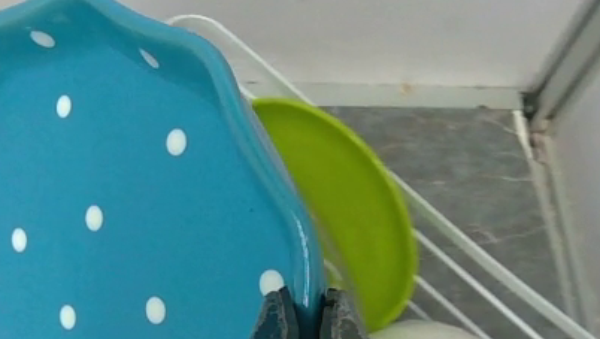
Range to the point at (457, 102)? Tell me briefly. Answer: Roughly 21.3 inches from the viewpoint.
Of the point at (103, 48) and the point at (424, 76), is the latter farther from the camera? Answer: Yes
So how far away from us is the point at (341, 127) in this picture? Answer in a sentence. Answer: The camera is 12.9 inches from the point at (341, 127).
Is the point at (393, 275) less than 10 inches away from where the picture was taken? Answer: No
